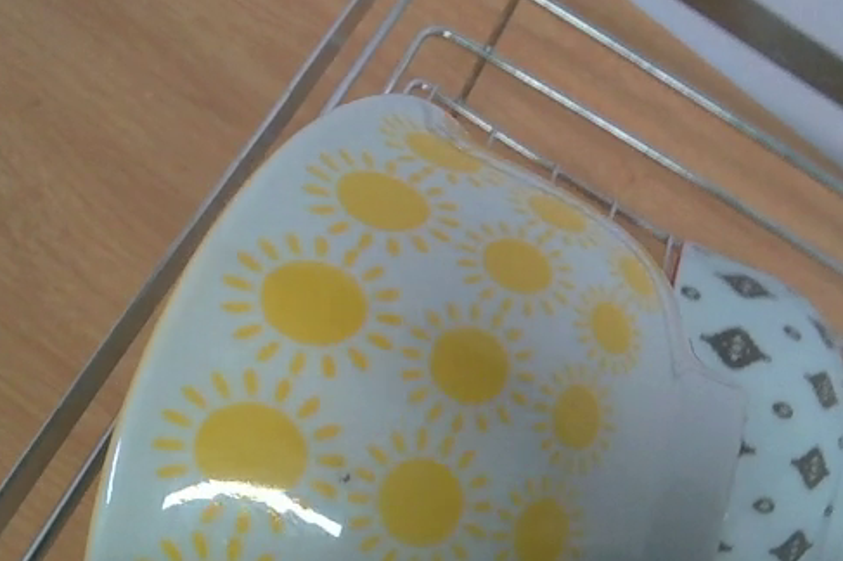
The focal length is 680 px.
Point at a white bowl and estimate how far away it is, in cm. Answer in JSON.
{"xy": [416, 483], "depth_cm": 6.4}
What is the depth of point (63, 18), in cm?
26.7
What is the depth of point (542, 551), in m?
0.07
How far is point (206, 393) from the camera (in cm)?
6.5
